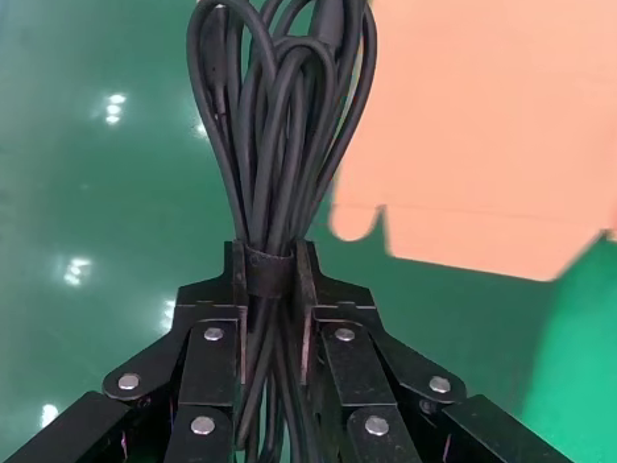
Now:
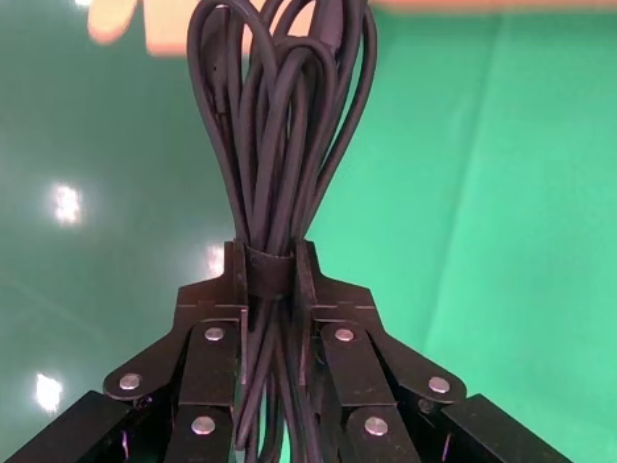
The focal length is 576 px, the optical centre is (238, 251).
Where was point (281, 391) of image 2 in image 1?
moved
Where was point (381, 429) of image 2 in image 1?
on the gripper
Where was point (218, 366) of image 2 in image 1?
on the gripper
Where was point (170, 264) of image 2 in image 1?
hidden
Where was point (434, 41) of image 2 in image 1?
out of view
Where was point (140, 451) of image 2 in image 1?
on the gripper
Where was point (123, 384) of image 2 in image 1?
on the gripper
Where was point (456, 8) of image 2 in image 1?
out of view
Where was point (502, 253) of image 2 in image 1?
out of view
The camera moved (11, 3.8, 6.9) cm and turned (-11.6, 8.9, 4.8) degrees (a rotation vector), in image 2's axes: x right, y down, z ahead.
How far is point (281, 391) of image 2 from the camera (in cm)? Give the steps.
Match in image 1: it moved, so can't triangulate
Depth ≈ 16.0 cm
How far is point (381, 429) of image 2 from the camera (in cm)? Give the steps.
Match in image 1: it moves with the camera, so can't triangulate
Depth ≈ 9.4 cm
